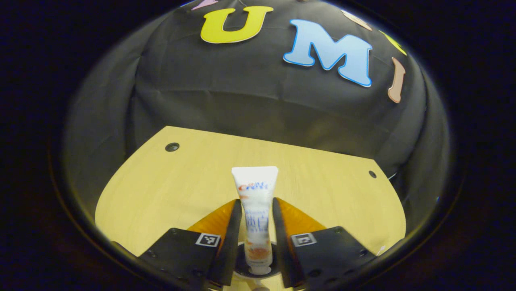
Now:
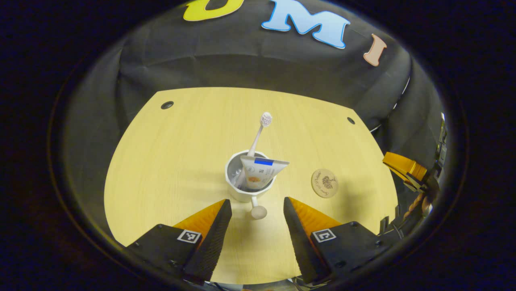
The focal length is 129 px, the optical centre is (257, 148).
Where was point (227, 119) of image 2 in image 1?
[226, 181]
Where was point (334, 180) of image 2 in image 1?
hidden
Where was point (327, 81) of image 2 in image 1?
[354, 131]
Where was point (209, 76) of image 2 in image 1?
[222, 119]
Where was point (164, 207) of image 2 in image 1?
out of view
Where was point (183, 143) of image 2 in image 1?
[167, 202]
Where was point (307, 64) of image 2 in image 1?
[333, 110]
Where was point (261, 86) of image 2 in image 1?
[278, 138]
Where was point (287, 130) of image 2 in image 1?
[300, 205]
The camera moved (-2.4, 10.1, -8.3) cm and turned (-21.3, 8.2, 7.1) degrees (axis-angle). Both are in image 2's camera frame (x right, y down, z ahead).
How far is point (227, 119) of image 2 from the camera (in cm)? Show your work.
In image 1: (226, 181)
Lens distortion: too large to triangulate
Depth by eye: about 40.8 cm
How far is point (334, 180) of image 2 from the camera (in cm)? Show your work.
In image 1: hidden, so can't triangulate
Depth by eye: about 31.9 cm
